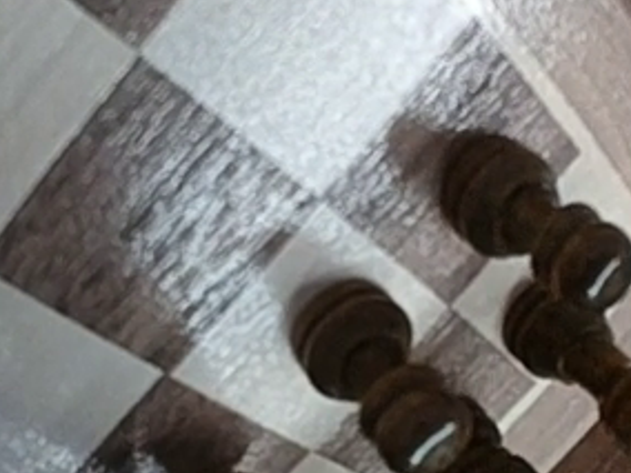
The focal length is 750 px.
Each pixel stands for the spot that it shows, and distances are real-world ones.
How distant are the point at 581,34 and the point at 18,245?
0.080 m

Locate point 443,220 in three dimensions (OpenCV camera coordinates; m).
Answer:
(0.018, -0.002, 0.103)

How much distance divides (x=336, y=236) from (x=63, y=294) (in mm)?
35

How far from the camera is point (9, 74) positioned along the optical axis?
0.237 ft

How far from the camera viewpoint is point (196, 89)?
0.081 meters

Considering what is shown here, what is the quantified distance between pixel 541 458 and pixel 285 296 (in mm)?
73

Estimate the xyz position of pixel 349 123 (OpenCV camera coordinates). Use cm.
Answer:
(0.4, -1.4, 9.1)

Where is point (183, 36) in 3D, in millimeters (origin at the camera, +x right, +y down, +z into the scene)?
(-14, -22, 78)

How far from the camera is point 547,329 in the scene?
0.111 m

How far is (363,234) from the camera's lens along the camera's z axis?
0.098 metres

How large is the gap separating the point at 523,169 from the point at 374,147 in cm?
2.0

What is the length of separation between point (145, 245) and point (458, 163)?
0.042m

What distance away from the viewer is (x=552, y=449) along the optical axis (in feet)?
0.457

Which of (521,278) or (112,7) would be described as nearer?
(112,7)

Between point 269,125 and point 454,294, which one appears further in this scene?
point 454,294

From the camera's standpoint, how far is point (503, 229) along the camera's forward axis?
94 mm

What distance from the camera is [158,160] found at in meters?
0.083

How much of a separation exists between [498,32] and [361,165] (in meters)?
0.025

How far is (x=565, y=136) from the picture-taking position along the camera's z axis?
106 millimetres

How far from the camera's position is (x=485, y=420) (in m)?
0.117
